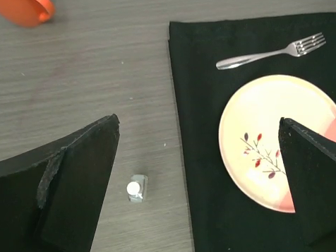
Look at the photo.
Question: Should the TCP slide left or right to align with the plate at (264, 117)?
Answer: Right.

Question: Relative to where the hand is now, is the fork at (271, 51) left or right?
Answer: Right.

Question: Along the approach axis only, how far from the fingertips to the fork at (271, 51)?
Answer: 28.0 cm.

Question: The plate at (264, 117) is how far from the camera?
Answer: 43.5 cm.

